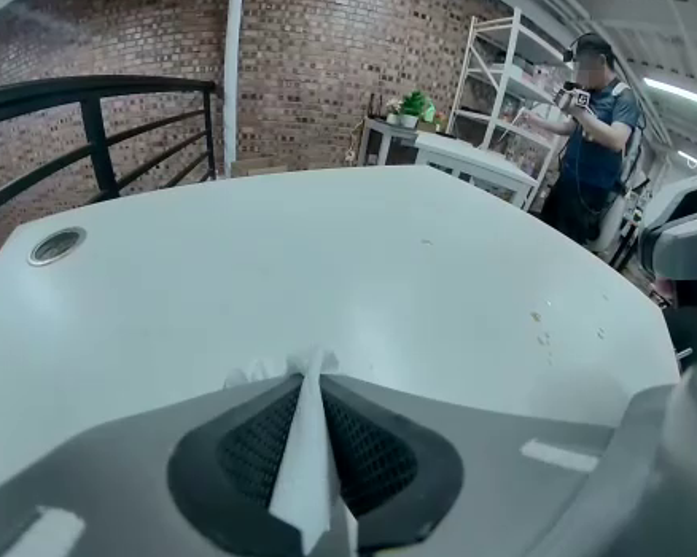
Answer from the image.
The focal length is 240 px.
Please tell me whether pixel (89, 331) or pixel (444, 239) is farther from the camera.
=> pixel (444, 239)
Find the distance between pixel (202, 279) and the camera. Use centimeters. Round it. Digits only.
=> 15
Could you tell me how far apart pixel (444, 239) and pixel (409, 101) really are, in centimeters? Round it. Digits only.
=> 174
At what distance from the camera does pixel (374, 126) appear, in centimeters? Round it. Digits only.
=> 183
Roughly how far is pixel (202, 279) from pixel (374, 126) in the actual scene, in centimeters? Round it. Digits only.
=> 214
how far away is pixel (215, 284) from the camera in this shot
Use centimeters. Round it. Digits only.
=> 15
Depth estimate for pixel (113, 112), please. Use centimeters. Round it. Digits only.
=> 127
